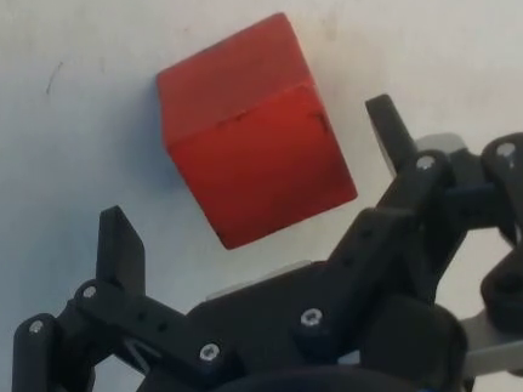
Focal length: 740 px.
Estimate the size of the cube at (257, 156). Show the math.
True size ≈ 6.8 cm
Edges: (211, 46), (286, 226)
Size in the image = √((286 − 211)² + (226 − 46)²) = 195 px
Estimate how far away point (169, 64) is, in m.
0.26
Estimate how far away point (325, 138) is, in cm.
22.5
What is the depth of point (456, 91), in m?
0.28
